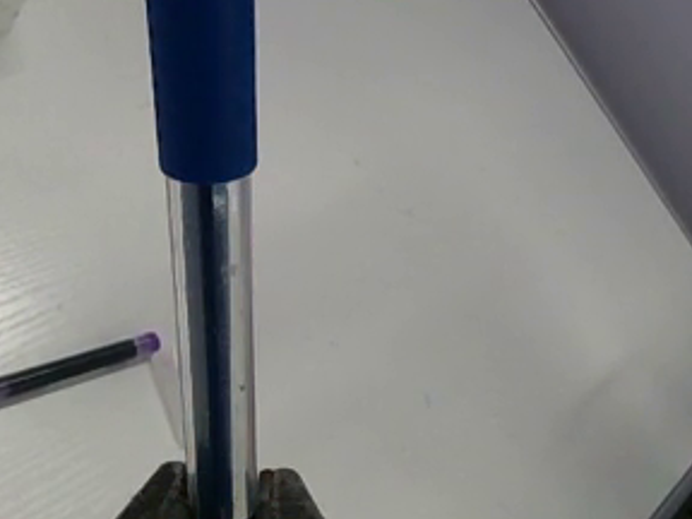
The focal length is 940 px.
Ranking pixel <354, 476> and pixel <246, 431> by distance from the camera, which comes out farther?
Pixel <354, 476>.
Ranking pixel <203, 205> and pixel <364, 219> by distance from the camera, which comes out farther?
Pixel <364, 219>.
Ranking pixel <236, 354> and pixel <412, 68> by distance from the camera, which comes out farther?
Pixel <412, 68>.
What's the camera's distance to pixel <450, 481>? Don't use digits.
Forty-nine centimetres.
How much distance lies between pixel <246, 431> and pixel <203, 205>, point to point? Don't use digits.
Three centimetres.
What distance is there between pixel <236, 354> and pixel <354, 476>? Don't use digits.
Thirty-six centimetres.
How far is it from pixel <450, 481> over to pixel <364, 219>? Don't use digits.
Sixteen centimetres.
